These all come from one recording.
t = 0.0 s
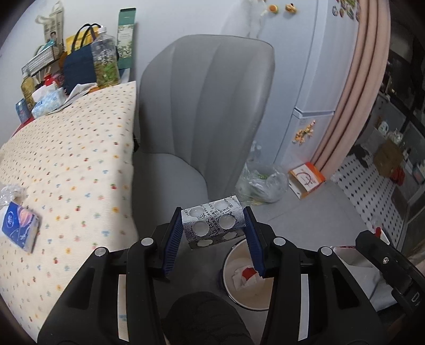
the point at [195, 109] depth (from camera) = 501 mm.
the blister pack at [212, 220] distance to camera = 111 mm.
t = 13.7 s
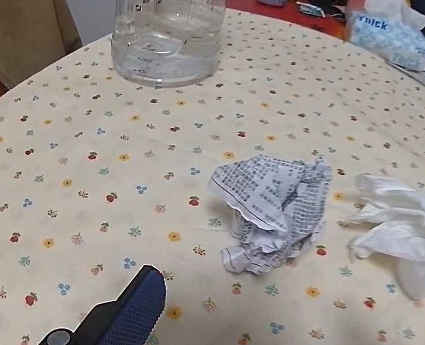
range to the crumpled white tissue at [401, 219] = 192 mm.
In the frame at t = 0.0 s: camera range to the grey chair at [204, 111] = 472 mm.
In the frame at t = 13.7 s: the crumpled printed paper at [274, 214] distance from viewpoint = 175 mm.
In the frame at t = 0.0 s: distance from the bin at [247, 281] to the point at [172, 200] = 458 mm.
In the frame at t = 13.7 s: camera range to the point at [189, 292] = 182 mm.
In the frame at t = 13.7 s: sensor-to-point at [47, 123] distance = 275 mm.
